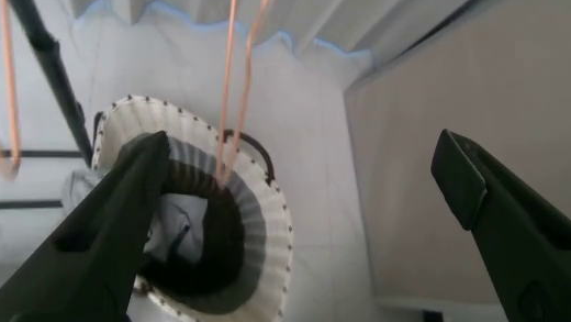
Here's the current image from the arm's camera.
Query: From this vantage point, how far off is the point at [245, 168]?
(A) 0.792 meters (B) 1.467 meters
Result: (A)
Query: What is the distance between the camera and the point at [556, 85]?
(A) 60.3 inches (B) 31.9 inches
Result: (B)
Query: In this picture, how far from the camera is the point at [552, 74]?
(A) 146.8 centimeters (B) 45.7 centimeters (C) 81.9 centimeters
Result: (C)
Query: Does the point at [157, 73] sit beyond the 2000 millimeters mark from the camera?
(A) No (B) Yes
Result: (A)
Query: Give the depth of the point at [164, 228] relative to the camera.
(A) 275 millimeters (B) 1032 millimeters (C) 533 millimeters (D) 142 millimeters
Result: (B)
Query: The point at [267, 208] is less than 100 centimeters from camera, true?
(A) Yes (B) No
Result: (A)
